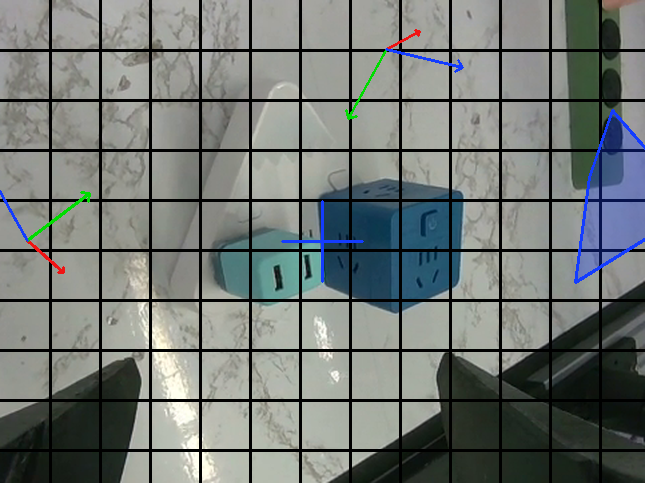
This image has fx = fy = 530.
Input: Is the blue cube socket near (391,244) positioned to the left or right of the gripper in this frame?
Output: right
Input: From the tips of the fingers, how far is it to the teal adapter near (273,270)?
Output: 10.4 centimetres
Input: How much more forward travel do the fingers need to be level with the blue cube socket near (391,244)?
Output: 11.6 centimetres
